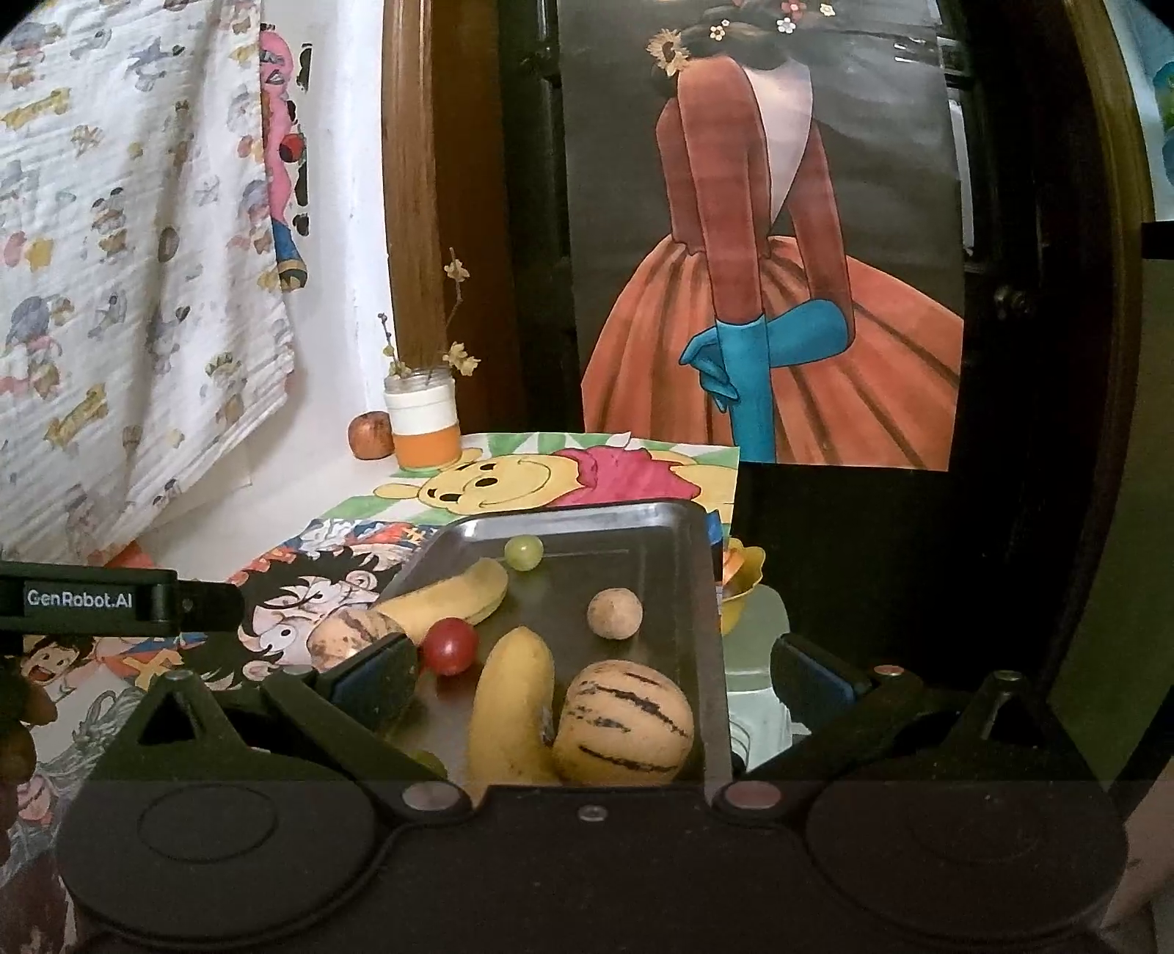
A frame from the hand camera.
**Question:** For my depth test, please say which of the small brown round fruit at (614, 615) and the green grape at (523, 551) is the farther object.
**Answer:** The green grape is more distant.

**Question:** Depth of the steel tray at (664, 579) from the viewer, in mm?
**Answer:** Looks like 333 millimeters.

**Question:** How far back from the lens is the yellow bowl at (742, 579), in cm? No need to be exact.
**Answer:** Depth: 68 centimeters.

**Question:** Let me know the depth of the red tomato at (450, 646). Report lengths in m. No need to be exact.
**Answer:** 0.27 meters, roughly.

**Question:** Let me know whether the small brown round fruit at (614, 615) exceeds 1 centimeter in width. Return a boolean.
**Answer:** true

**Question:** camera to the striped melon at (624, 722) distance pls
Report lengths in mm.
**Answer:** Approximately 168 millimeters.

